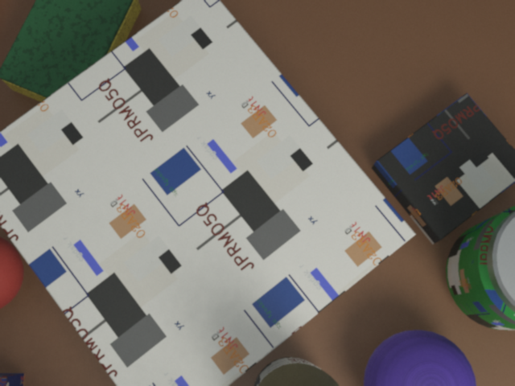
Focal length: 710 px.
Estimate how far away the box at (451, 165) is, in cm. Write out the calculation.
Real size ≈ 9.0 cm
Edges: (401, 205), (498, 130)
Apparent size = √((498 − 401)² + (205 − 130)²) = 123 px
Distance from the camera = focal length × real size ÷ apparent size = 710 × 9.0 ÷ 123 = 52.0 cm
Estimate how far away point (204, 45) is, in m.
0.48
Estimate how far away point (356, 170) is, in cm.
46.8
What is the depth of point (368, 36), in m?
0.57
